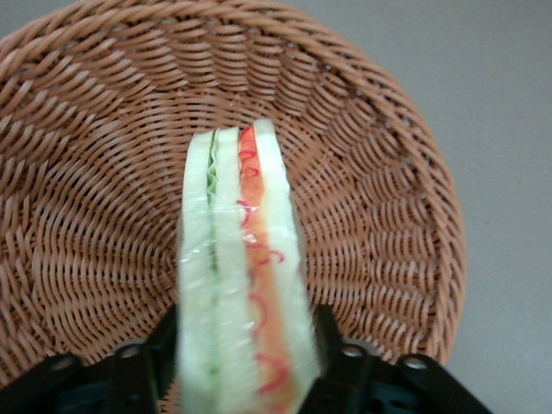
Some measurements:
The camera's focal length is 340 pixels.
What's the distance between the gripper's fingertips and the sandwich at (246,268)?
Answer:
37 millimetres
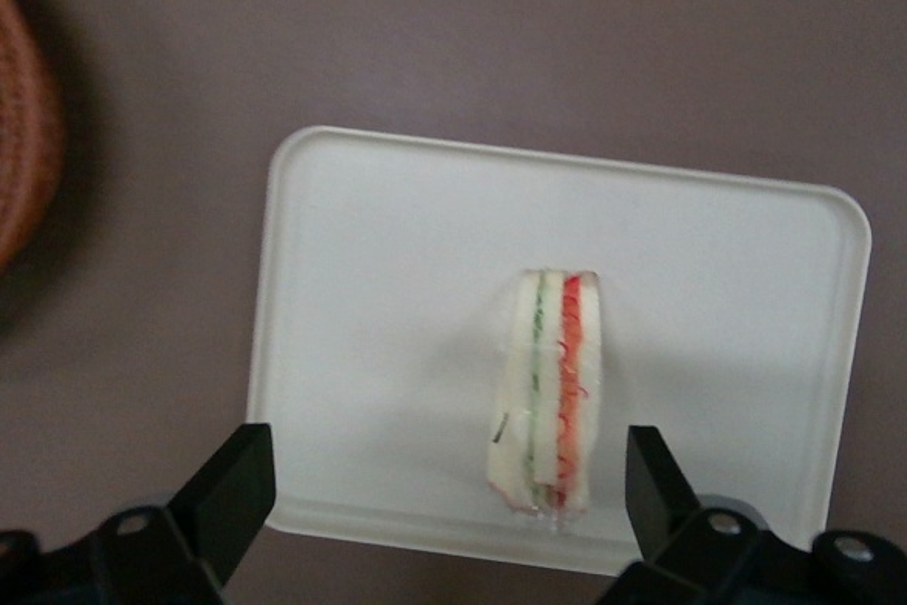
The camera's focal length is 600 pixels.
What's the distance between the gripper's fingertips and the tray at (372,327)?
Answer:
237 millimetres
